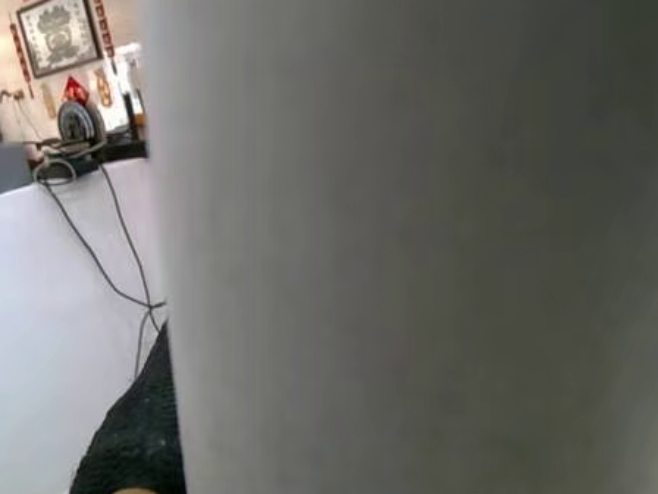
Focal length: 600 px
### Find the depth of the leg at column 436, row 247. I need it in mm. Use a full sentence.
The leg at column 436, row 247 is at a depth of 52 mm.

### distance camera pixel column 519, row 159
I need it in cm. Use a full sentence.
Pixel column 519, row 159 lies at roughly 5.0 cm from the camera.

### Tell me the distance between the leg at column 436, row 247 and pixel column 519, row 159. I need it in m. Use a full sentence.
Measured point to point, the leg at column 436, row 247 and pixel column 519, row 159 are 0.010 m apart.

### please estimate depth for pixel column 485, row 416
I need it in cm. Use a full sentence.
The distance from the camera to pixel column 485, row 416 is 5.7 cm.

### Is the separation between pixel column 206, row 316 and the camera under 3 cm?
nope

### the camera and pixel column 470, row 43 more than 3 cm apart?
yep

